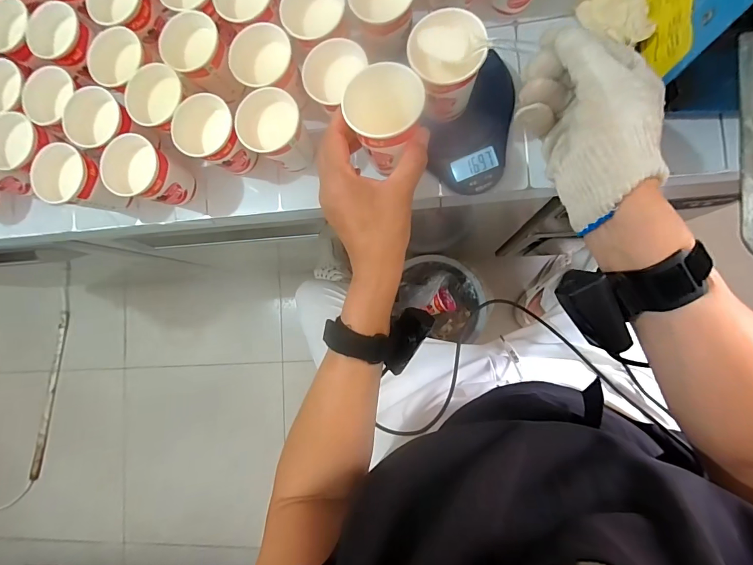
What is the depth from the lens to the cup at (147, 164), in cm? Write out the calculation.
Opposite edges: (98, 165), (196, 181)
Real span across the line of sight ≈ 11.7 cm
Apparent span = √((196 - 98)² + (181 - 165)²) = 99 px
Focal length ≈ 380 px
Depth = focal length × real span / apparent span = 380 × 11.7 / 99 = 44.9 cm
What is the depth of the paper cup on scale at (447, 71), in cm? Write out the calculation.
Opposite edges: (447, 7), (447, 121)
Real span across the line of sight ≈ 10.9 cm
Apparent span = 121 - 7 = 114 px
Depth = focal length × real span / apparent span = 380 × 10.9 / 114 = 36.3 cm
